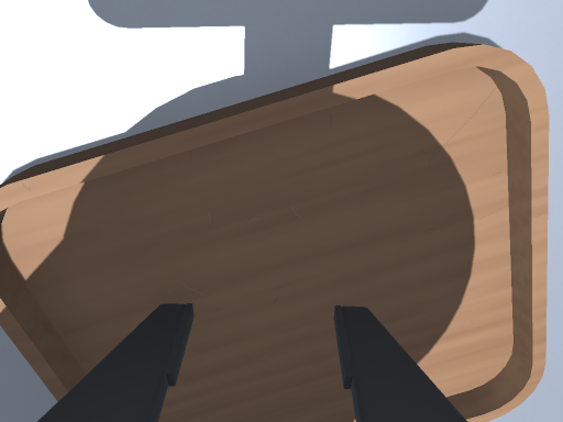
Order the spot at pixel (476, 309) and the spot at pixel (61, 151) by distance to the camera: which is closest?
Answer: spot at pixel (61, 151)
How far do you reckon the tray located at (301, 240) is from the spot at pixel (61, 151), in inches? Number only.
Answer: 2.1
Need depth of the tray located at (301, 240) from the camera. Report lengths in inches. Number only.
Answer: 3.7
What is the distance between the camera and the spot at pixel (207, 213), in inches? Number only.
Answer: 3.5
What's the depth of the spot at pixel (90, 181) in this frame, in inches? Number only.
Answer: 3.3
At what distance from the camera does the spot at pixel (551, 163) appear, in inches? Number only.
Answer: 3.8
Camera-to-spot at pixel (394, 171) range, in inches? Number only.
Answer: 3.5
